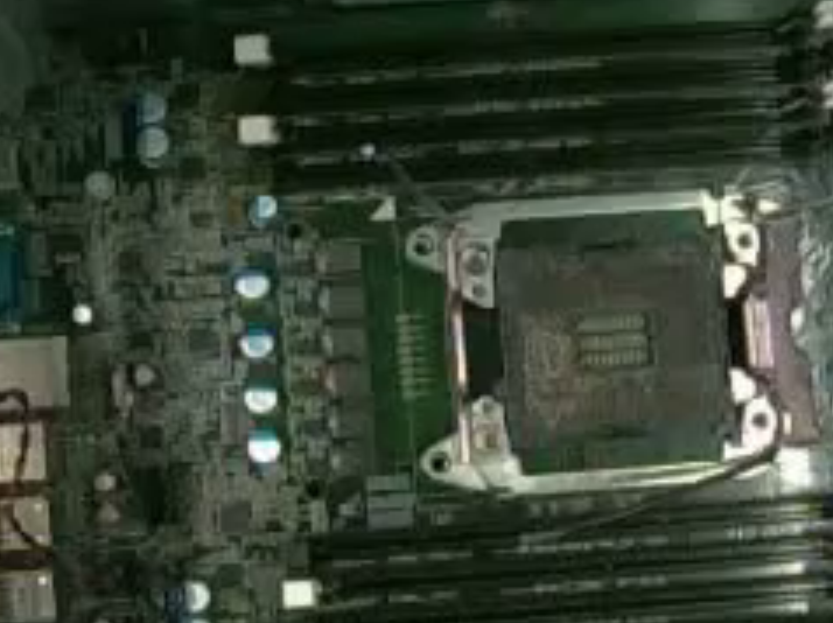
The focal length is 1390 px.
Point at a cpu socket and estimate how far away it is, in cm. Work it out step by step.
Position in the image: (600, 362)
Endpoints: (449, 352), (742, 333)
Apparent size = √((742 − 449)² + (352 − 333)²) = 294 px
Actual size ≈ 7.6 cm
Depth = focal length × actual size ÷ apparent size = 1390 × 7.6 ÷ 294 = 35.9 cm
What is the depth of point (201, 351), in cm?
35.8
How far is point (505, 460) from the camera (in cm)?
35.6
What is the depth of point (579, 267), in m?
0.358
